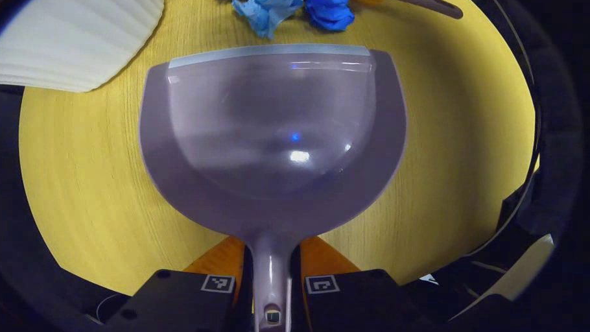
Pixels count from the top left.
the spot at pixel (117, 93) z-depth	0.140 metres
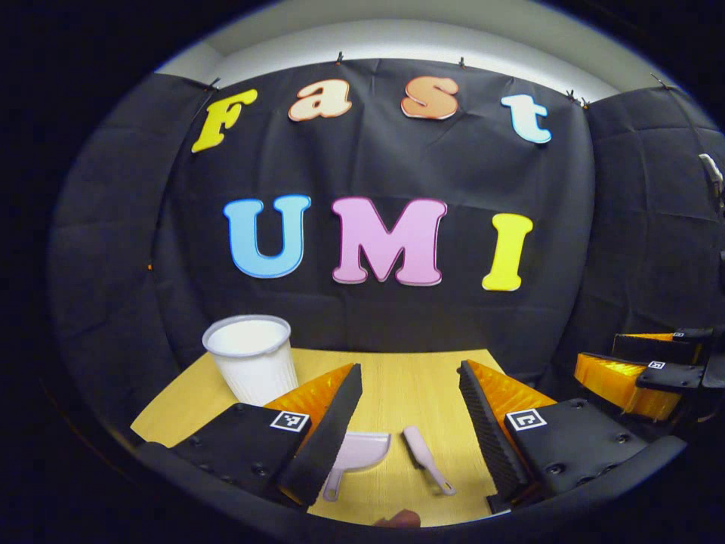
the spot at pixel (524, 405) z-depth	0.071 metres
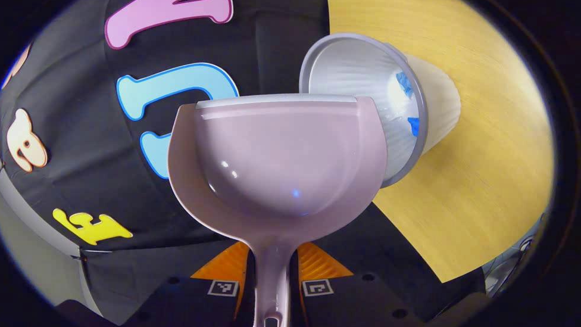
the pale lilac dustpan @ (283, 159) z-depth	0.163 metres
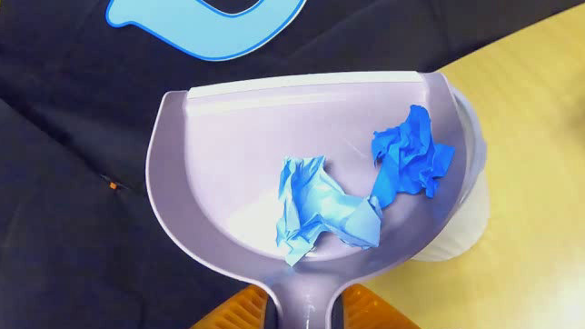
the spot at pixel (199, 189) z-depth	0.156 metres
